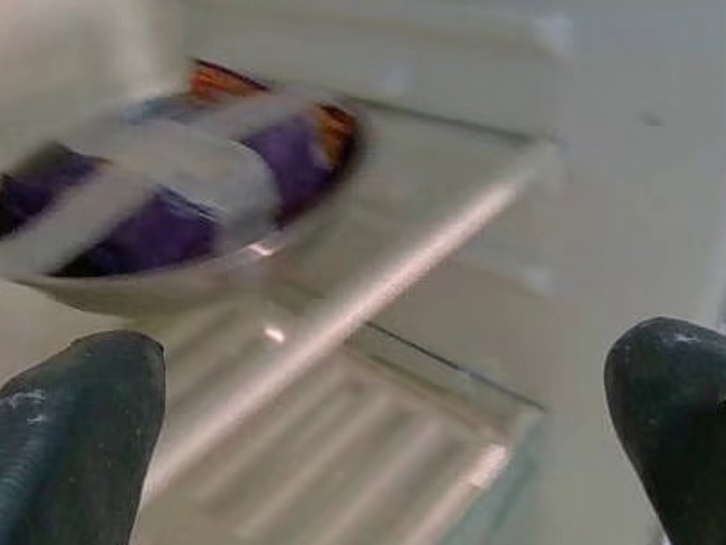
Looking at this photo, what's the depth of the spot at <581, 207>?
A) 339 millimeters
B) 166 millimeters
A
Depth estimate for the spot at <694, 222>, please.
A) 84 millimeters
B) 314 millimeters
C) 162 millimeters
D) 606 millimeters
B
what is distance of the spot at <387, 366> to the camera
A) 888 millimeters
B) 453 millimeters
B
